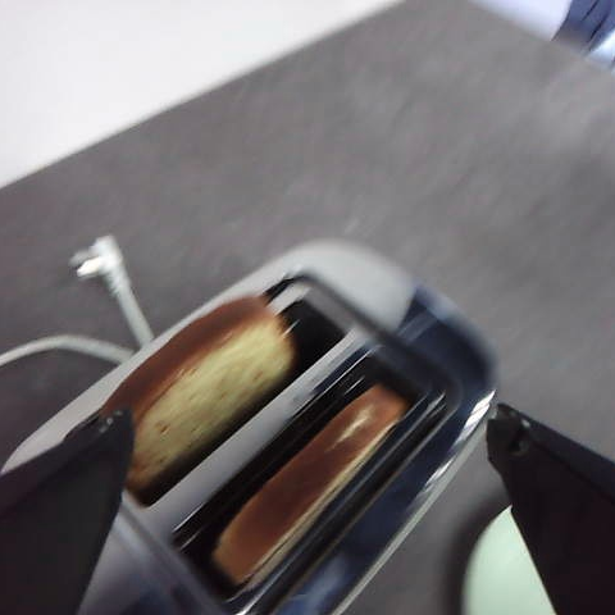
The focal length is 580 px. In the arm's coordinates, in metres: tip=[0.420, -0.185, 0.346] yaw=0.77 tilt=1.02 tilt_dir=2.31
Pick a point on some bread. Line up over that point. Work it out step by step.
Bread: pixel (291, 500)
Where the gripper would land: (299, 584)
Gap right in the picture: about -0.004 m
Gap up in the picture: about 0.029 m
Picture right, in the arm's axes = (cos(yaw), sin(yaw)) = (cos(0.77), sin(0.77)) = (0.718, 0.696)
Picture up, in the arm's axes = (-sin(yaw), cos(yaw)) = (-0.696, 0.718)
Move = gap right * picture right + gap up * picture up = -0.004 * (0.718, 0.696) + 0.029 * (-0.696, 0.718) = (-0.023, 0.018) m
New position = tip + move = (0.420, -0.185) + (-0.023, 0.018) = (0.397, -0.167) m
Length of the move = sqrt((-0.023)^2 + 0.018^2) = 0.029 m
Already lined up (within 0.02 m)? 0.029 >= 0.02, so no
